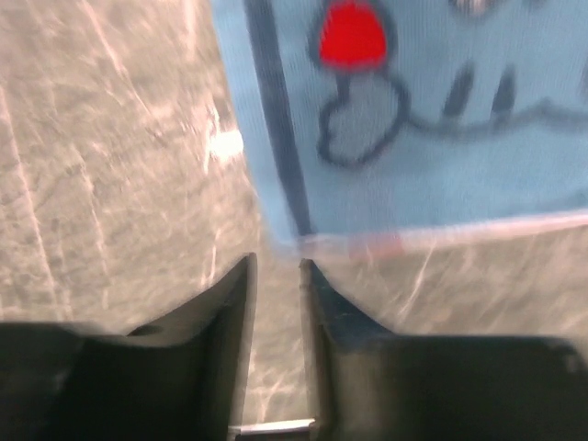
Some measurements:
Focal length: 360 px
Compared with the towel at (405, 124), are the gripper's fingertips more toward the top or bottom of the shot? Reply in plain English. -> The gripper's fingertips are nearer the bottom of the shot than the towel at (405, 124).
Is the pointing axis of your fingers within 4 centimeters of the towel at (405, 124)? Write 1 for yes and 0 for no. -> 0
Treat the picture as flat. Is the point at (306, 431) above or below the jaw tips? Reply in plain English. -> The point at (306, 431) appears below the jaw tips in the picture.
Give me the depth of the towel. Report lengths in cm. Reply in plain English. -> The towel lies at roughly 17.3 centimeters from the camera.
